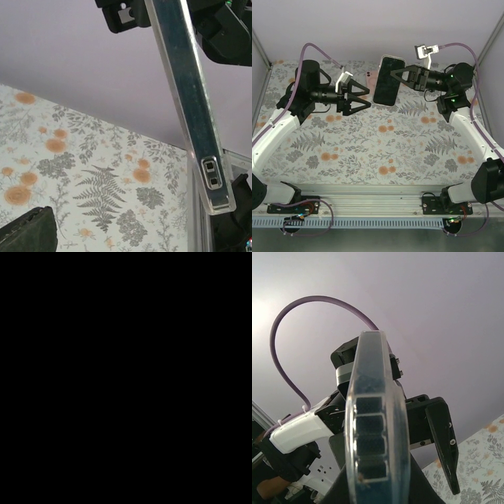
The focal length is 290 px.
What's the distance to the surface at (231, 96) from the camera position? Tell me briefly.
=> The camera is 73.7 centimeters from the surface at (231, 96).
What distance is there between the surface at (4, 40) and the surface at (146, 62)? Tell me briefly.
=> Approximately 35.8 centimeters.
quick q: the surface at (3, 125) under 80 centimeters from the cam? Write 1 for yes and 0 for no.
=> 1
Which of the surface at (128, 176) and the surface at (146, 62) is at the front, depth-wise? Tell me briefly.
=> The surface at (128, 176) is closest.
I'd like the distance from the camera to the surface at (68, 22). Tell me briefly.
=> It's 70.5 centimeters away.
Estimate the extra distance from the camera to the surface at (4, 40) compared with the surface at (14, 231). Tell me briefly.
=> Something like 67.9 centimeters.
